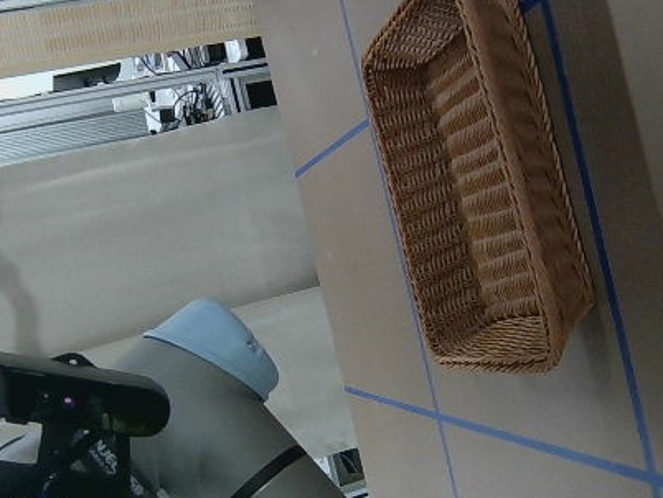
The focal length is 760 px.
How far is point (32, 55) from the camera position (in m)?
1.765

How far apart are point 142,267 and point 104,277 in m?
0.095

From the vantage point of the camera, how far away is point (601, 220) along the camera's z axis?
0.618 metres

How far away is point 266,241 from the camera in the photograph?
193.1 centimetres

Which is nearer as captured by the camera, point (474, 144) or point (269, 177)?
point (474, 144)

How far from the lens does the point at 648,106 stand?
0.548m

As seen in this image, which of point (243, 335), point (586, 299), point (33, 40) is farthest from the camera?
point (33, 40)

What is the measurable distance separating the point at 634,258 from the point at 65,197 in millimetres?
1511

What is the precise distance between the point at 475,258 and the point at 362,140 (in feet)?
1.041

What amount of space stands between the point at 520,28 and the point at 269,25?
0.763 meters

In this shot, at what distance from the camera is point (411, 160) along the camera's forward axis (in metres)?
0.815

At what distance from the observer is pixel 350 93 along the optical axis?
1050mm

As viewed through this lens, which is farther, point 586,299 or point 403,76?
point 403,76

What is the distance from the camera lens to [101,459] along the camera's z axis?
1.097ft

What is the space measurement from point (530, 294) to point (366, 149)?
39.7 cm

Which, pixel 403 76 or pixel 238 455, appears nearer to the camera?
pixel 238 455

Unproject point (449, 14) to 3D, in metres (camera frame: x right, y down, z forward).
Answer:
(0.104, -0.208, 0.696)

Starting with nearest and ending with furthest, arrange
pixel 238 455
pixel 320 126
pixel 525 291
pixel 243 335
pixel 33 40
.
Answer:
pixel 238 455, pixel 243 335, pixel 525 291, pixel 320 126, pixel 33 40

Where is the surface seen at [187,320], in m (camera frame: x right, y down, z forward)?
(-0.086, 0.043, 0.445)

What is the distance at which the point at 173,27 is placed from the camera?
1846 millimetres

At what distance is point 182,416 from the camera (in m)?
0.409

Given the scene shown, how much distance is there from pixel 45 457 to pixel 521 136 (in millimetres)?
447

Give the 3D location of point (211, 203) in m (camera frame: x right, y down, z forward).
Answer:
(-0.301, -0.114, 1.902)
